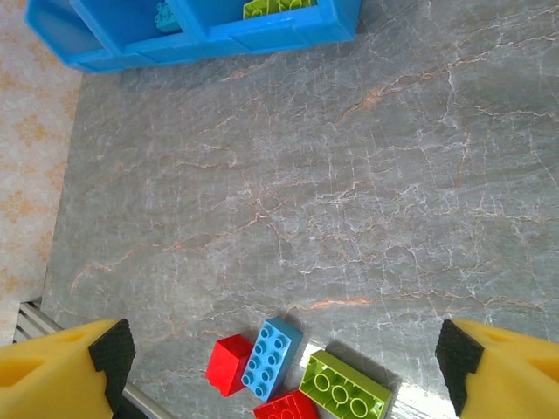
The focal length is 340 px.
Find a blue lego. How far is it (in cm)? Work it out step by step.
Location: (272, 358)
Endpoints: (254, 394), (286, 322)
Apparent size = √((286 - 254)² + (394 - 322)²) = 79 px
Actual size ≈ 6.6 cm
Depth = focal length · actual size / apparent size = 340 · 6.6 / 79 = 28.4 cm
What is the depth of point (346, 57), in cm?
30.5
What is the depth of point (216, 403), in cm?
34.9
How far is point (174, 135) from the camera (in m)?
0.431
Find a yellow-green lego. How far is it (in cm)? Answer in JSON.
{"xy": [345, 394], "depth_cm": 26.1}
